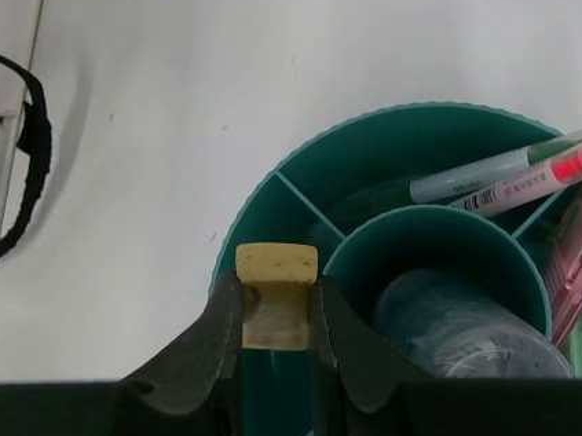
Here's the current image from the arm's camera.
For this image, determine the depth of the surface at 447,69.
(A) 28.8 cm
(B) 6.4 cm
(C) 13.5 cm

A

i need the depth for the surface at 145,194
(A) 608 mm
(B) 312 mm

B

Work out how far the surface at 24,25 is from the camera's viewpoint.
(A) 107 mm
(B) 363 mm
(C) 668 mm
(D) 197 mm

B

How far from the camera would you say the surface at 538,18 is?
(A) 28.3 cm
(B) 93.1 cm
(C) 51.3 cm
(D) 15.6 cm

A

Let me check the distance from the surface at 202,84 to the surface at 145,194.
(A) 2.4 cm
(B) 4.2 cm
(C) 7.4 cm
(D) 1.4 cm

C

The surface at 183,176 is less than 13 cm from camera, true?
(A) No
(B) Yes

A

